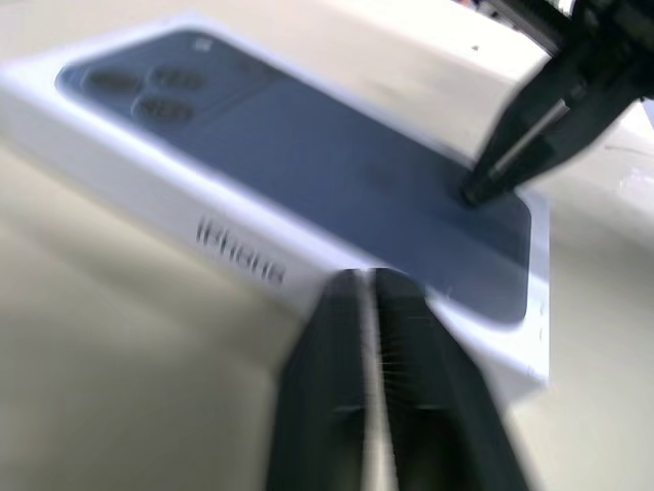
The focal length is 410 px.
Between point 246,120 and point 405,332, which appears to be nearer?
point 405,332

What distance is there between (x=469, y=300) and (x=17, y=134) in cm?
14.6

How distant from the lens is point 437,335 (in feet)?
0.227

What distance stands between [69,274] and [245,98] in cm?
8.1

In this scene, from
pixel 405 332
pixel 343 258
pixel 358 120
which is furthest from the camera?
pixel 358 120

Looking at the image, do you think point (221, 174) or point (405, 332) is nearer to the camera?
point (405, 332)

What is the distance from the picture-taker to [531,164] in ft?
0.439

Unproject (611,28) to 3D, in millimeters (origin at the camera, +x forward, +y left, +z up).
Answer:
(134, -95, 74)

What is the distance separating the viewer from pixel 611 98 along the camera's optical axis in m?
0.134

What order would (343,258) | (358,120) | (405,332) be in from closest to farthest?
(405,332)
(343,258)
(358,120)

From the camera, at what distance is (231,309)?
0.114 meters

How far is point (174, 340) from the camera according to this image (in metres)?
0.109

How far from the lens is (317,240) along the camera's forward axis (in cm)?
10.7

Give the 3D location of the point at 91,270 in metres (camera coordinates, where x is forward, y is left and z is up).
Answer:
(0.114, 0.068, -0.007)

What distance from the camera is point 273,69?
0.554 ft

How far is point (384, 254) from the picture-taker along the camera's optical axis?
112 millimetres

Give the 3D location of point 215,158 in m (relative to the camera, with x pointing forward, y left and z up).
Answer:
(0.116, 0.033, 0.026)

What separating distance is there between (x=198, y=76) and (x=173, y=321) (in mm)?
89

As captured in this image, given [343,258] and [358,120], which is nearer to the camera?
[343,258]

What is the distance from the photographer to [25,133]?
0.402ft

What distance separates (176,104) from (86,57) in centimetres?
3.6

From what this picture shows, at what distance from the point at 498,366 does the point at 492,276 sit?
3.1 centimetres
